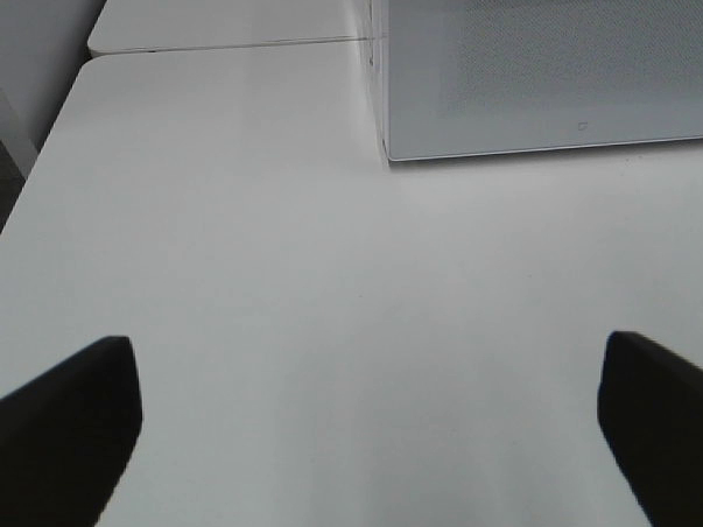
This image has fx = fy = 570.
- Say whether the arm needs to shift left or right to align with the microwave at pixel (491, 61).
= right
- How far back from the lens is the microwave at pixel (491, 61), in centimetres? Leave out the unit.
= 45.0
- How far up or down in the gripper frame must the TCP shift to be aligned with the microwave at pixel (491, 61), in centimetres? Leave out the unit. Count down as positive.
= -3.2
